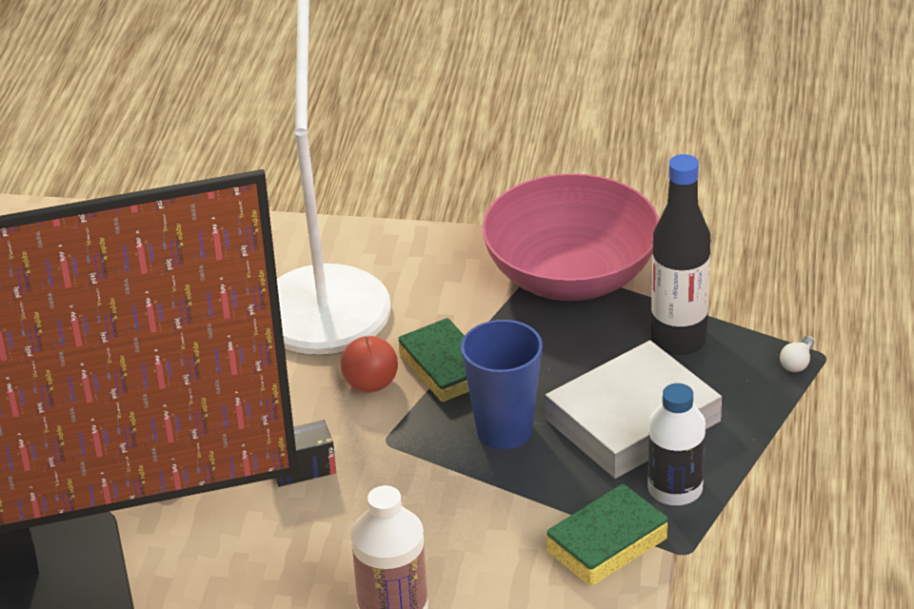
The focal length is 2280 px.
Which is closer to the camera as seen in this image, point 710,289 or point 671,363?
point 671,363

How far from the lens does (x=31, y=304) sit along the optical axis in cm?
200.0

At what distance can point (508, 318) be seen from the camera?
8.207ft

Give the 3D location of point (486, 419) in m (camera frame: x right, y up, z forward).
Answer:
(0.030, -0.116, 2.312)

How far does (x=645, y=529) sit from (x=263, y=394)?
39.1cm

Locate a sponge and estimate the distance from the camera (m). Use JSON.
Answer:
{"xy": [437, 358], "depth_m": 2.416}

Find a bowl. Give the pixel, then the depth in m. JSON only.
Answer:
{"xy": [570, 235], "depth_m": 2.599}

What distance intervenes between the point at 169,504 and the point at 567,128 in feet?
6.411

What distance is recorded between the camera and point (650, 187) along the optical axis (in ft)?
13.001

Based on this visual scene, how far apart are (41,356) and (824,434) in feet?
5.576

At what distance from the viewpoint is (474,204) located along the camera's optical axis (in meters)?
3.946

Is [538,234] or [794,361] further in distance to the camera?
[538,234]

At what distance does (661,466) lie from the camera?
223.8cm

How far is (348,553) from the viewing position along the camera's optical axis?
2.229 meters

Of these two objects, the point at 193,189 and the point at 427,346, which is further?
the point at 427,346

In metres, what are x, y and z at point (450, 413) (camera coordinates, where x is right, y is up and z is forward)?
(-0.006, -0.114, 2.383)

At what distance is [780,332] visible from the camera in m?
3.645

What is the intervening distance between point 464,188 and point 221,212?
2006 millimetres

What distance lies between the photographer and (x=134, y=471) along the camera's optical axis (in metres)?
2.147
